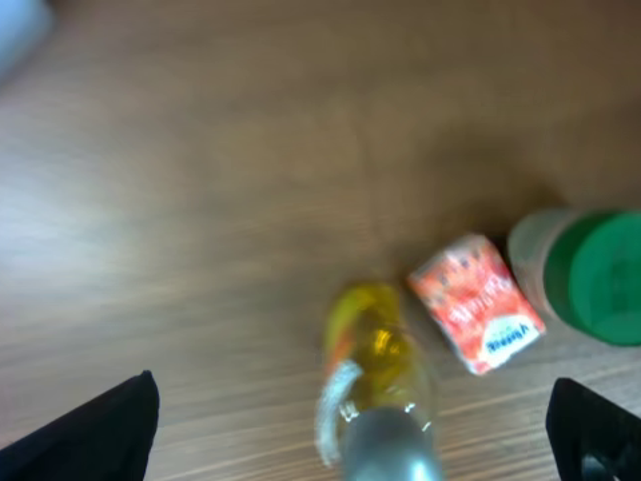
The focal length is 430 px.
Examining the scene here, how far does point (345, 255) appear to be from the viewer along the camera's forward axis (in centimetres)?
28.0

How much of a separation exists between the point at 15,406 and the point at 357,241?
0.25 metres

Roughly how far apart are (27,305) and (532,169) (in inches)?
13.28

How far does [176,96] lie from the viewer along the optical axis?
0.27 metres

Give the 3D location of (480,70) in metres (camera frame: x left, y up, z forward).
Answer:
(-0.101, 0.107, 0.265)

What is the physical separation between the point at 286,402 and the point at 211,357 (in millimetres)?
58

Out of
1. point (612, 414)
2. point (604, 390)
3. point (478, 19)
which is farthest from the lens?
point (604, 390)

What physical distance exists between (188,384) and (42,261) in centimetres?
12.2

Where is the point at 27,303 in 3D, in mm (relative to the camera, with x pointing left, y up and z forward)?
(188, -41, 291)

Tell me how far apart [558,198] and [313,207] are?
0.16 m

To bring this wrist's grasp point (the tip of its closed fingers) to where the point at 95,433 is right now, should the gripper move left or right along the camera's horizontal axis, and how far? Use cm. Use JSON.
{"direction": "left", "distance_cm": 4.5}

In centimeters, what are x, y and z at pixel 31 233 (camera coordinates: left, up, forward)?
(18.2, 0.5, 28.6)

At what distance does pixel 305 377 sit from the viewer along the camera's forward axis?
0.29 m

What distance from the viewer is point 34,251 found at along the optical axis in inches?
11.32

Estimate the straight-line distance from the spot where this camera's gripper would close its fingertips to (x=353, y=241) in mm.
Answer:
188

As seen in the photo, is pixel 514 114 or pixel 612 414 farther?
pixel 514 114

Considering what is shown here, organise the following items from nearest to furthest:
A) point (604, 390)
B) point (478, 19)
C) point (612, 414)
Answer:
1. point (612, 414)
2. point (478, 19)
3. point (604, 390)

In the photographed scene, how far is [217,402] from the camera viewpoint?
29.3 centimetres

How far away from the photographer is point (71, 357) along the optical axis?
29.4 cm

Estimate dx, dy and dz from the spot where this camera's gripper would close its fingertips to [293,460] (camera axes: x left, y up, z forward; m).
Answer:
(0.025, -0.115, 0.201)

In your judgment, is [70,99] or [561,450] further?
[70,99]

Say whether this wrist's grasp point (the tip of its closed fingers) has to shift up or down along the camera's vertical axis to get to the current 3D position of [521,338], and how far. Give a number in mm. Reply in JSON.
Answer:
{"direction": "down", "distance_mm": 25}

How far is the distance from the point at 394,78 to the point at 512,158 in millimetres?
91

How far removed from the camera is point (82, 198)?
283 mm

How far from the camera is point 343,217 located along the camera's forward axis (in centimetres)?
27.8

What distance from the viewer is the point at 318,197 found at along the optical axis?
277mm

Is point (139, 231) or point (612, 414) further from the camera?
point (139, 231)
